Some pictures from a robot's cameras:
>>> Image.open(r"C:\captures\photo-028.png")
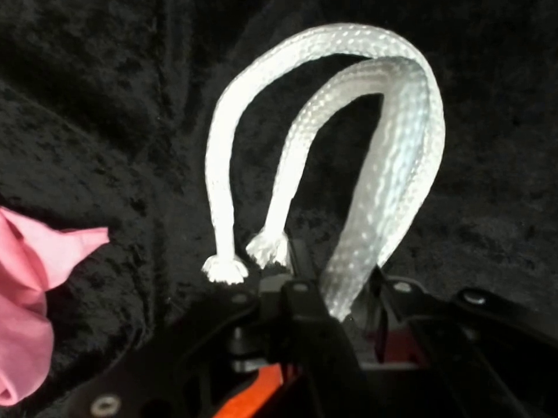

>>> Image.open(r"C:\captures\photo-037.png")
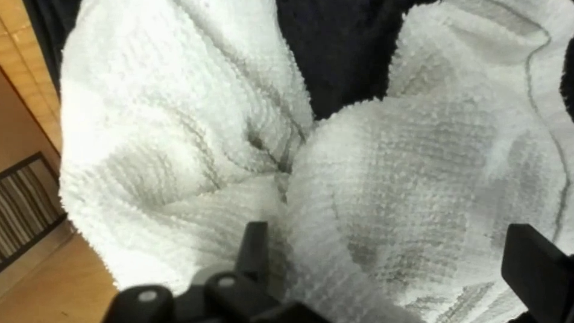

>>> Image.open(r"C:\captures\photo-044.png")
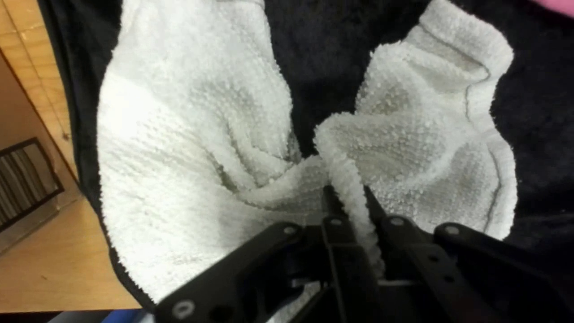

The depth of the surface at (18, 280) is 10.3 inches.
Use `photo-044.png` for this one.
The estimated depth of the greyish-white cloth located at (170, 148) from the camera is 6.1 inches.
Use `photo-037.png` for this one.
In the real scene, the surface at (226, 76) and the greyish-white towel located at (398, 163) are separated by 2.8 inches, point to point.
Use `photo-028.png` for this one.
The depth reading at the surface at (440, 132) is 8.7 inches.
